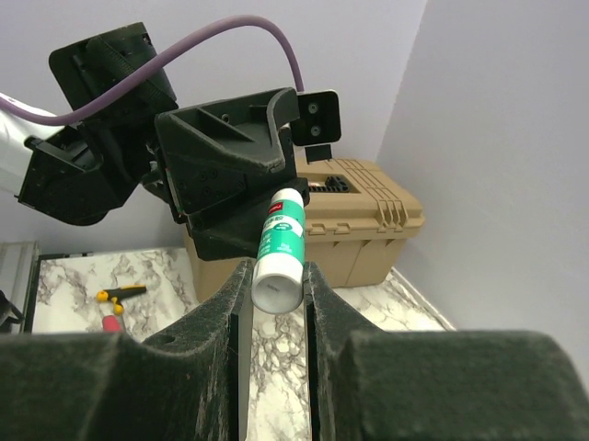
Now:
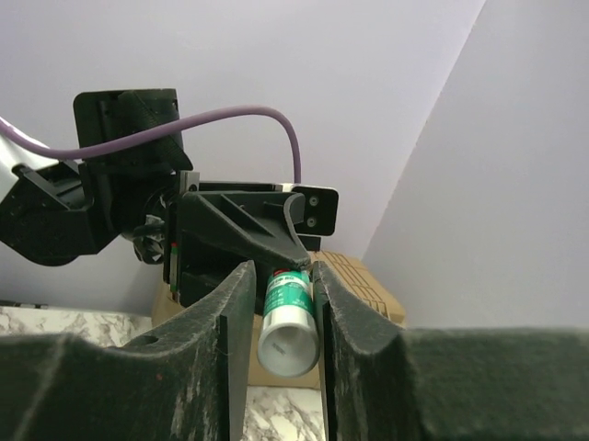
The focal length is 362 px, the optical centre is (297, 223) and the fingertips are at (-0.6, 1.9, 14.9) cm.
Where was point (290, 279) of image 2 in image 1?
[279, 220]
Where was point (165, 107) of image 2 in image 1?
[137, 44]
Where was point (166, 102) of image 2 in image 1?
[136, 39]
